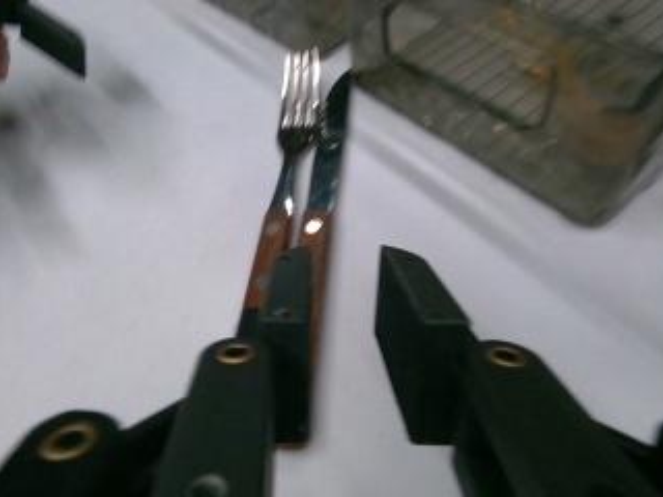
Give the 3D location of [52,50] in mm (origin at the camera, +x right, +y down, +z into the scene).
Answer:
(-154, -110, 238)

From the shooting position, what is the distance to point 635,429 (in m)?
0.145

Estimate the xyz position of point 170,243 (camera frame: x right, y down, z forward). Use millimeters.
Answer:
(-77, -2, 211)

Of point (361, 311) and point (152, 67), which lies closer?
point (361, 311)

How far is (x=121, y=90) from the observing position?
0.292 meters

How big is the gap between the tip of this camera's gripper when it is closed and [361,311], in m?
0.070

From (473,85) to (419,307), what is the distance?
142 mm

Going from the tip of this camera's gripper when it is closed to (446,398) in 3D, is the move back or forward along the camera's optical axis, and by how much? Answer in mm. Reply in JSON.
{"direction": "back", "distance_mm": 40}

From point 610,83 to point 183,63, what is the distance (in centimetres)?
25.4

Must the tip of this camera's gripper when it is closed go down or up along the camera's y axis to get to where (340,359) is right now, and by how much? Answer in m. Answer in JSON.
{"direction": "down", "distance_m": 0.035}

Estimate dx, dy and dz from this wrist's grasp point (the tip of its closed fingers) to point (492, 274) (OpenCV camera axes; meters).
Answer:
(0.061, 0.004, 0.067)

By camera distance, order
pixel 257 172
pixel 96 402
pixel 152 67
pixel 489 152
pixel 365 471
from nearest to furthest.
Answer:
1. pixel 365 471
2. pixel 96 402
3. pixel 489 152
4. pixel 257 172
5. pixel 152 67

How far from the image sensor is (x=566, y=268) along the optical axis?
7.00 inches

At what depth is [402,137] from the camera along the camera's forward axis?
0.228m

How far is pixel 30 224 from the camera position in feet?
0.764

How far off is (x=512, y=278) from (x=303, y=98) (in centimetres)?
14.8

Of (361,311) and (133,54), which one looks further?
(133,54)

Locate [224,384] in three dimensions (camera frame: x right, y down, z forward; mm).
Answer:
(-15, 19, 61)

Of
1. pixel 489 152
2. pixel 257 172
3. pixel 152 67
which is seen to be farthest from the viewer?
pixel 152 67

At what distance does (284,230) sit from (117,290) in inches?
3.28

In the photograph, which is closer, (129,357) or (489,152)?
(129,357)

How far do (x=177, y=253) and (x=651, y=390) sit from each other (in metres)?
0.189

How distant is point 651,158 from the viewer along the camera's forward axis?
160 millimetres

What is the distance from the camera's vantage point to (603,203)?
17.4cm

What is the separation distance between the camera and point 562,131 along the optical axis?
0.542ft

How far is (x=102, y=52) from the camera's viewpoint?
1.061 ft
